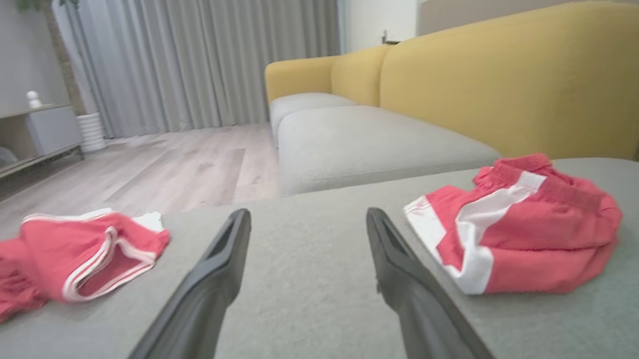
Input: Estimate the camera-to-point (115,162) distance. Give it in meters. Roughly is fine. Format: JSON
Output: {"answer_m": 2.33}
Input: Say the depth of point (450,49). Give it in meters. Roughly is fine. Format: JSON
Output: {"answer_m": 1.05}
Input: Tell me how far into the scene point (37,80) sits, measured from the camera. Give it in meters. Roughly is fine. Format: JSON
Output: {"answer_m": 2.42}
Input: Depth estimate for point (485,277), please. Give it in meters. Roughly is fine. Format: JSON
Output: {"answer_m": 0.22}
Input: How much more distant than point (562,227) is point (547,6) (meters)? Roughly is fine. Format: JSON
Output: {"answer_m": 0.74}
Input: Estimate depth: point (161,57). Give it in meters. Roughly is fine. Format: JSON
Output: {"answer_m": 3.30}
